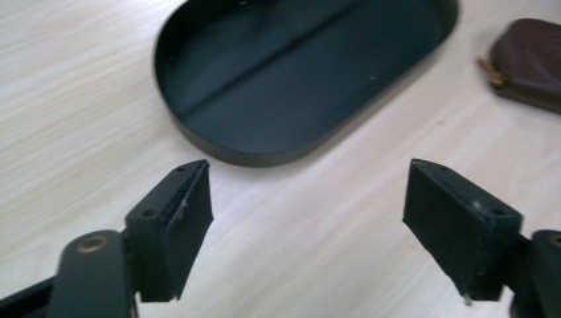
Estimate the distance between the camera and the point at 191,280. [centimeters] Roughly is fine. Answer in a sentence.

From where the picture was taken, the point at 191,280 is about 18 centimeters away.

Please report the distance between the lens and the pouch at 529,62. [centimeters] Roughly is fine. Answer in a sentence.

The distance from the camera to the pouch at 529,62 comes out to 26 centimeters.

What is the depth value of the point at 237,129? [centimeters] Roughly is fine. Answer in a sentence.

Measured from the camera, the point at 237,129 is 22 centimeters away.

